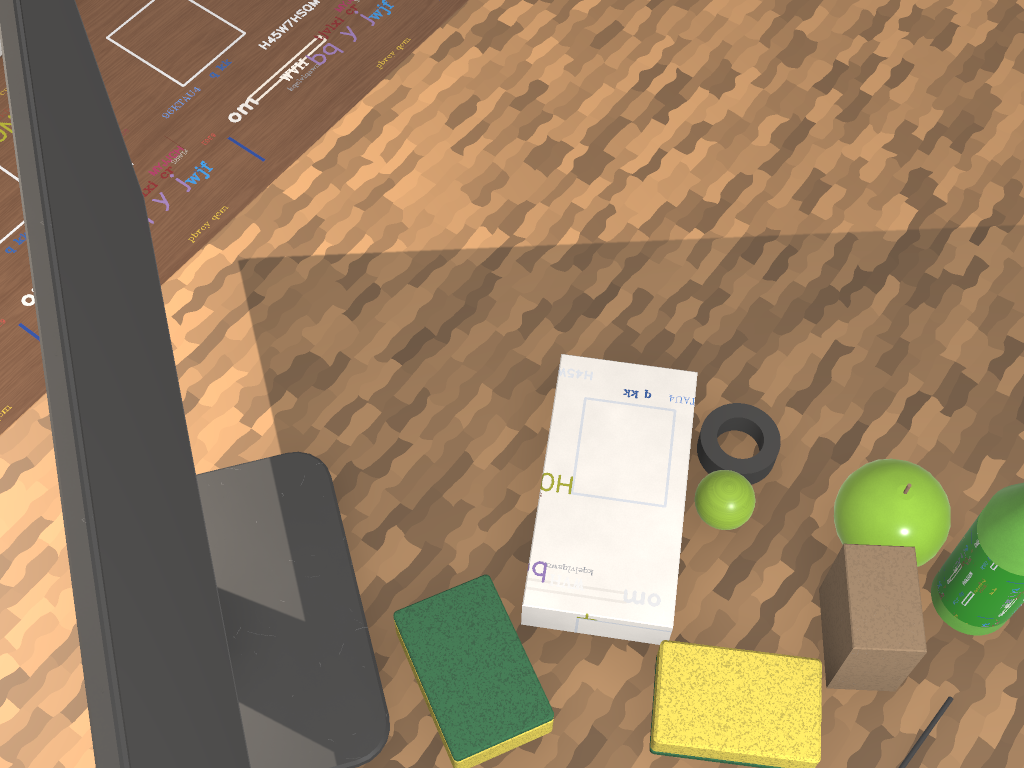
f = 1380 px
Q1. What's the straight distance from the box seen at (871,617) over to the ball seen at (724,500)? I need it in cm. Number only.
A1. 12.5

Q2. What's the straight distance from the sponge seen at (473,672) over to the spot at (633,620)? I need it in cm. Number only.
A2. 10.4

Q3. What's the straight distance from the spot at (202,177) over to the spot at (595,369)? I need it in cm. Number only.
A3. 109.7

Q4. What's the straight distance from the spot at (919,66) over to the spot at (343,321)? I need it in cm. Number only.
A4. 52.4

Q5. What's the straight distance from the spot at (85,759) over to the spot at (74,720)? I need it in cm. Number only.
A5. 2.6

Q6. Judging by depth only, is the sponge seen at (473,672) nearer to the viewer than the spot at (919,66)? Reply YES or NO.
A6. YES

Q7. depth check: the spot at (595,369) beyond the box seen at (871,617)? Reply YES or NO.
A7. YES

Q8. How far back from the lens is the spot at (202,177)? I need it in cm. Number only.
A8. 189.3

